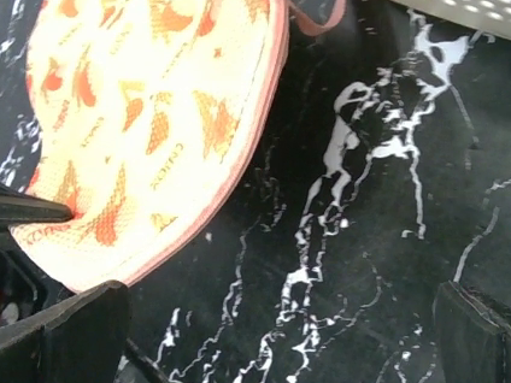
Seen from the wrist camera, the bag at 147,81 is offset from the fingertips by 0.066 meters to the left.
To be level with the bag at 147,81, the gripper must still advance 0.131 meters.
